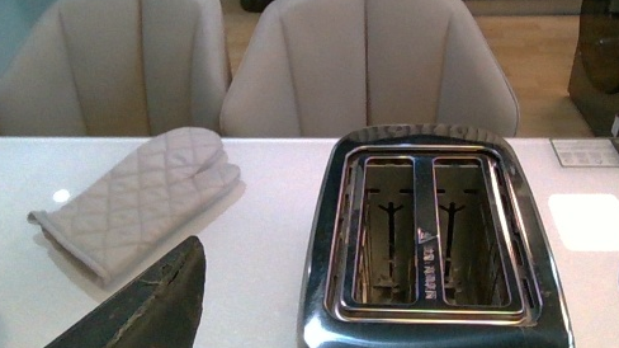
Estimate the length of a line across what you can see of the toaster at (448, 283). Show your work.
Real span ≈ 15.1 cm
Edges: (302, 283), (558, 283)
Span in the image = 558 - 302 = 256 px
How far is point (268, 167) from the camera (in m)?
0.724
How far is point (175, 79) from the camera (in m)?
0.958
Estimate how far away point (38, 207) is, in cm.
65.4
